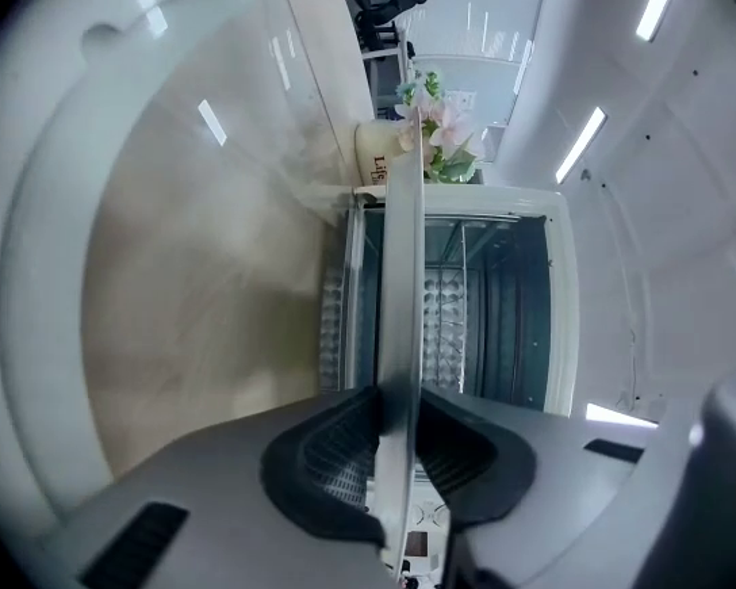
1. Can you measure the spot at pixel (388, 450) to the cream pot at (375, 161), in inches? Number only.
13.2
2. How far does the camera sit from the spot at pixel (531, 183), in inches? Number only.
117.5
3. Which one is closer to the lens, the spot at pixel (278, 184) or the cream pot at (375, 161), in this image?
spot at pixel (278, 184)
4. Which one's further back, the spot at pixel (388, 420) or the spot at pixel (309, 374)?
spot at pixel (309, 374)
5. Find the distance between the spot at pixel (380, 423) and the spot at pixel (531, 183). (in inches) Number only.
190.7
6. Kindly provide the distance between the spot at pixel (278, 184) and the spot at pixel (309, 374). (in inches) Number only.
6.1
